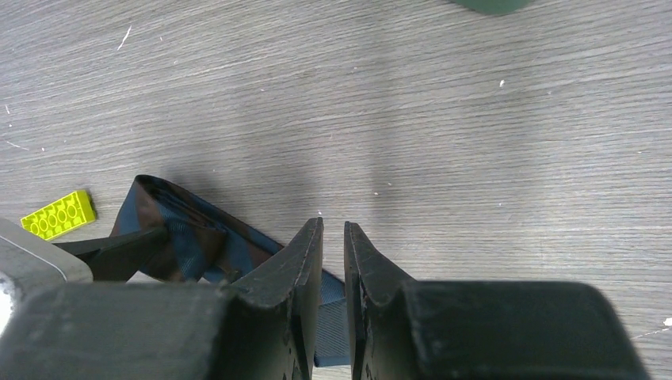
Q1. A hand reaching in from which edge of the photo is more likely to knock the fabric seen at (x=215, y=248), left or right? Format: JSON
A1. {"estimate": "left"}

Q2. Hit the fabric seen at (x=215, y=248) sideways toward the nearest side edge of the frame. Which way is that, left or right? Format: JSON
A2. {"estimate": "left"}

